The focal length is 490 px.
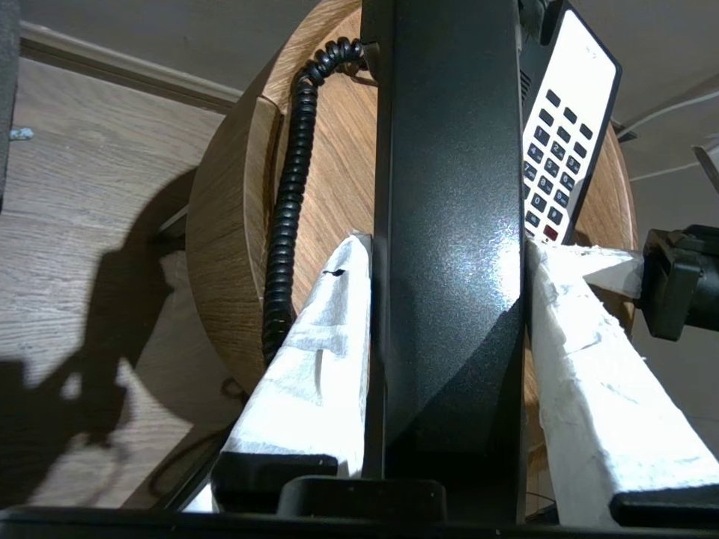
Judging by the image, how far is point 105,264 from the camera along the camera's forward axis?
0.76 meters

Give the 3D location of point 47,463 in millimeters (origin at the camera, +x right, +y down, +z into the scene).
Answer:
(-423, 265, 704)

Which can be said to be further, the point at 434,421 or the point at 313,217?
the point at 313,217

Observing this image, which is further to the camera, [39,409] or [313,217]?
[39,409]

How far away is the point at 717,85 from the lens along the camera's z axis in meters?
0.69

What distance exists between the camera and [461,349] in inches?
3.80

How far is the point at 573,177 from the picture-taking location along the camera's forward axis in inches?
14.48

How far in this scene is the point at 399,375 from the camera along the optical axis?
9.6 centimetres

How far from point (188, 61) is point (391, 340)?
28.77 inches

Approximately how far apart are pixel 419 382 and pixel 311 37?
27.9 centimetres

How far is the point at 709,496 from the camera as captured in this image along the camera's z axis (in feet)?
0.17

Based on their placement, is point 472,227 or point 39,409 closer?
point 472,227

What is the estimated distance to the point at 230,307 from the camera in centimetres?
29.4

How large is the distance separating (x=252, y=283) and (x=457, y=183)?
0.18m

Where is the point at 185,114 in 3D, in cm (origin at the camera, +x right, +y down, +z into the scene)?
(-27.7, -25.0, 82.1)

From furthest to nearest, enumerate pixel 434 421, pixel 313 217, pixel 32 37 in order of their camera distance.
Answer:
pixel 32 37, pixel 313 217, pixel 434 421

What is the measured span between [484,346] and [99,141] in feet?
2.63

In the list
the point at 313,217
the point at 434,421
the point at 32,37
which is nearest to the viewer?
the point at 434,421

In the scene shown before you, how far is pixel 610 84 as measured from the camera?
1.265ft

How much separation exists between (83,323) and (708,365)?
104.6 centimetres

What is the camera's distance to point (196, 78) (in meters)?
0.76

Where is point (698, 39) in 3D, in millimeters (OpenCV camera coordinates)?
(429, -292, 588)

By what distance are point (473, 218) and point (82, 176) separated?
0.78m
